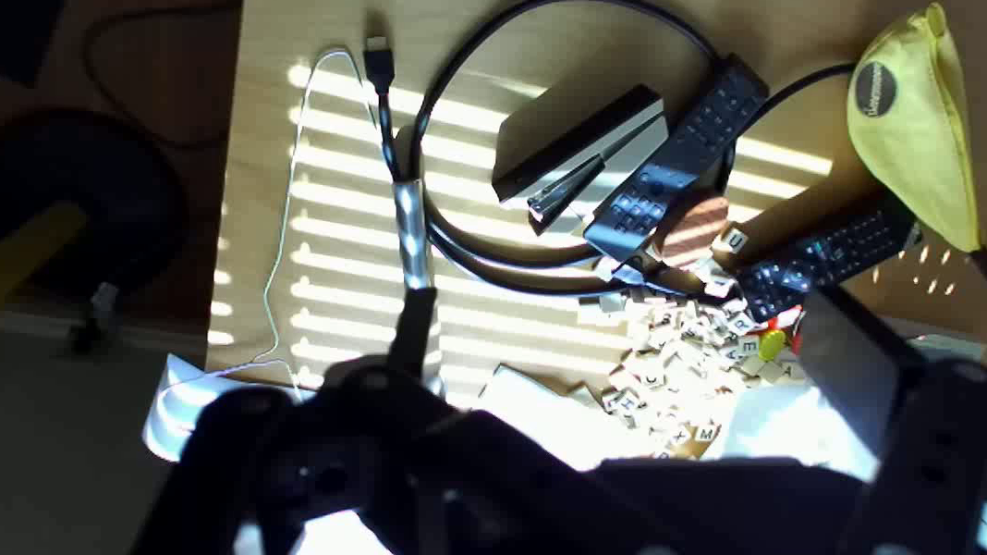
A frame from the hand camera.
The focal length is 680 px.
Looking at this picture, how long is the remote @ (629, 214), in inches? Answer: 7.0 in
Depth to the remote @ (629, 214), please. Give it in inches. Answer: 21.1 in
